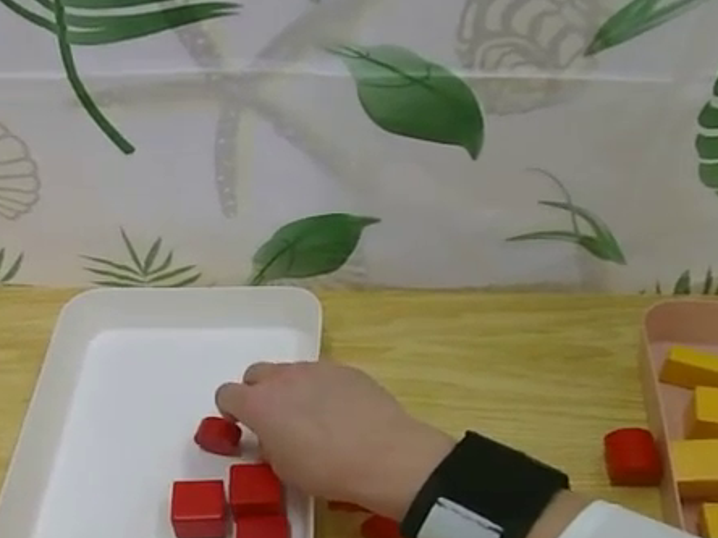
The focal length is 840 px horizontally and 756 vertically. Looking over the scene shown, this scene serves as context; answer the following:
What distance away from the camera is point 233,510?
0.484 meters

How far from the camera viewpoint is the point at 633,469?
512 millimetres

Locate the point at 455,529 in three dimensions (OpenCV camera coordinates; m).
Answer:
(0.042, 0.126, 0.358)

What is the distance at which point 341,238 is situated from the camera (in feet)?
2.012

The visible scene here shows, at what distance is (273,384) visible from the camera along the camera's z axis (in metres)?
0.436

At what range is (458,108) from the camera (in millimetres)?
525

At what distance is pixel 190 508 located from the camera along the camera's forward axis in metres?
0.479

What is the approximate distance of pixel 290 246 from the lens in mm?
623

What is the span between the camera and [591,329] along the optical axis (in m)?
0.622

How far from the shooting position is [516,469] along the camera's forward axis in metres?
0.374

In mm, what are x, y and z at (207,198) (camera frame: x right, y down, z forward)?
(-107, -55, 591)

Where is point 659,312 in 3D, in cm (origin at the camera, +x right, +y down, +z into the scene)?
(20.3, 3.4, 58.1)
